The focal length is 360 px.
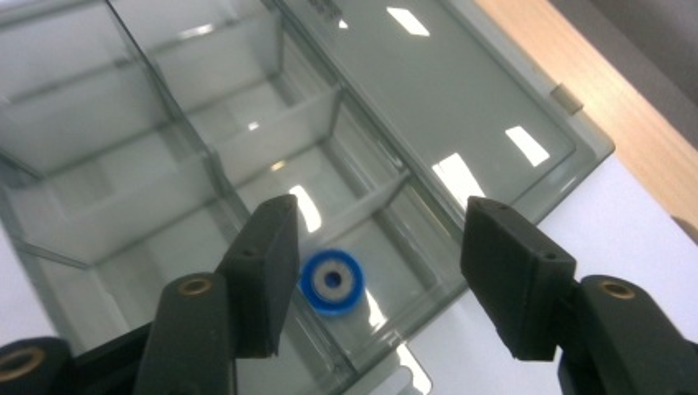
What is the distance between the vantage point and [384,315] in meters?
0.162

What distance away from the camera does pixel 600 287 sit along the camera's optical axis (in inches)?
2.58

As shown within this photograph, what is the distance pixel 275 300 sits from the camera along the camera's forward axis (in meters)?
0.075

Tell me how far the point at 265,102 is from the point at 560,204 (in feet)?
0.576

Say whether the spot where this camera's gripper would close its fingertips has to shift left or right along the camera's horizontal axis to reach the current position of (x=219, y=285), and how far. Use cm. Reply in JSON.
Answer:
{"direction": "left", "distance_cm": 3.2}

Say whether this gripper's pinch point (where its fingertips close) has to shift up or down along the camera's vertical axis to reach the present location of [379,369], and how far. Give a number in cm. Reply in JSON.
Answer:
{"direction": "down", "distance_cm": 5.0}

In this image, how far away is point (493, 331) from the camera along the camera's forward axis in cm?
17.1

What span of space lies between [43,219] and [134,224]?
0.047 m

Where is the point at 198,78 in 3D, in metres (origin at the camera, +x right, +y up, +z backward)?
(-0.070, 0.056, -0.167)

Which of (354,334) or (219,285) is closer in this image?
(219,285)

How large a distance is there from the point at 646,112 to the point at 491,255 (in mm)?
284

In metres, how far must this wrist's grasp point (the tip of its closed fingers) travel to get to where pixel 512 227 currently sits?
0.043

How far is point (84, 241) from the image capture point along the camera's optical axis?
0.130m

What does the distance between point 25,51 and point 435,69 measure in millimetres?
206

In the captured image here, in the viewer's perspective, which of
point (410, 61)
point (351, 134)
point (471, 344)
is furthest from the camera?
point (410, 61)

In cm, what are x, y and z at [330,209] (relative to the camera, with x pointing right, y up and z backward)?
(-0.9, -0.6, -17.7)

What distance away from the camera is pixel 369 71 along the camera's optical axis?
21.2cm

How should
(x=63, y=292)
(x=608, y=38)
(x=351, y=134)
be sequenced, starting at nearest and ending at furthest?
(x=63, y=292) → (x=351, y=134) → (x=608, y=38)

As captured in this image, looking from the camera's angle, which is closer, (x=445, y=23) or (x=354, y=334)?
(x=354, y=334)

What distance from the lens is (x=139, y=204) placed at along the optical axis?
0.438 feet

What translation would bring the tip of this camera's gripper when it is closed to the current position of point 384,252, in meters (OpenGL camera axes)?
(0.009, -0.020, -0.060)

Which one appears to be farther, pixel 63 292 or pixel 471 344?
pixel 471 344

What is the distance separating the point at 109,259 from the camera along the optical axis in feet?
0.496

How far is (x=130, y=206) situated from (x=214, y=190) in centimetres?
3.6

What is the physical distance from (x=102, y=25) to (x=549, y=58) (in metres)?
0.295

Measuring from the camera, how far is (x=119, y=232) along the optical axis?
0.141m

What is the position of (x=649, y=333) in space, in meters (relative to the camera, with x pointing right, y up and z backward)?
(0.046, -0.021, -0.055)
